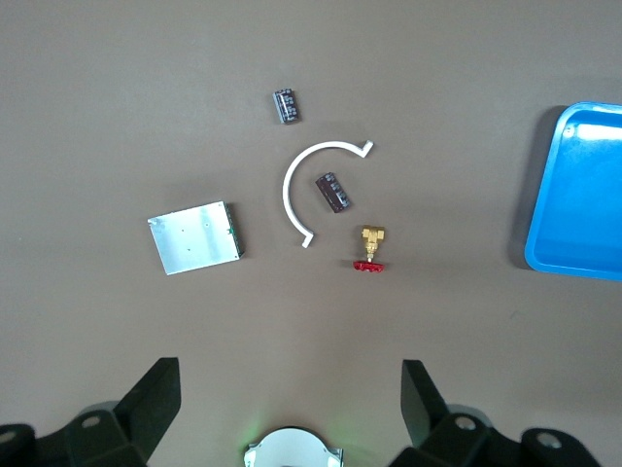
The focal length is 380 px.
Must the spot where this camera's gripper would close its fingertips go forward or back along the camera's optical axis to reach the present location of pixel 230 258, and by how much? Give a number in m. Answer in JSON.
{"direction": "forward", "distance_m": 0.457}

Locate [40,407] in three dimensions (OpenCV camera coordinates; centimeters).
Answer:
(-54.6, 33.8, 74.5)

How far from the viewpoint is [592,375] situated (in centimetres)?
68.2

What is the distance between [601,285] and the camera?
64.1cm

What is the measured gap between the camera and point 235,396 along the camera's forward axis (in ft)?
2.372

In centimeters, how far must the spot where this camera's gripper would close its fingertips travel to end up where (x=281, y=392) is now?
60.2

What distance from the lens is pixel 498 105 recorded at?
580 millimetres

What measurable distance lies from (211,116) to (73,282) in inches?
15.59

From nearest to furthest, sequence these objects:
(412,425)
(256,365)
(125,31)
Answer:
(412,425)
(125,31)
(256,365)

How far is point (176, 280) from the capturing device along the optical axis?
0.671m

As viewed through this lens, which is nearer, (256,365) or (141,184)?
(141,184)

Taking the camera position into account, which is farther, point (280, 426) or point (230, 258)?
point (280, 426)

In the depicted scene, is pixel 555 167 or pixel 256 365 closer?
pixel 555 167

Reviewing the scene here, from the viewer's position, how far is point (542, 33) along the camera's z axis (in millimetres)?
554

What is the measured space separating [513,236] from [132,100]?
2.175ft

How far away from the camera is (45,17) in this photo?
1.890 ft

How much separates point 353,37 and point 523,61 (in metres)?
0.260

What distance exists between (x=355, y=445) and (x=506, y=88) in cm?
69.4

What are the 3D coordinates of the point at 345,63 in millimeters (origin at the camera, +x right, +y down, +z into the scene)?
(48, -267, 576)

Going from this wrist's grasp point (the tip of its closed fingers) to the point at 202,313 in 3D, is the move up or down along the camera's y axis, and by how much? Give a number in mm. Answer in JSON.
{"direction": "down", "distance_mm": 76}

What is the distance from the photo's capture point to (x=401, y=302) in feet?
2.178

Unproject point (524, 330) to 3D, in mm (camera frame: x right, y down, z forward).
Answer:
(375, 165, 667)

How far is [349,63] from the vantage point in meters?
0.575

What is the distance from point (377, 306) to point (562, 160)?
380mm

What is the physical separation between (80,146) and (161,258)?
0.756 ft

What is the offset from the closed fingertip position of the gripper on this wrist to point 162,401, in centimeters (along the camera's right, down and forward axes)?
(-4.4, -0.3, -2.9)

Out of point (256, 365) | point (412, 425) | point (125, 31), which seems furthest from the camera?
point (256, 365)
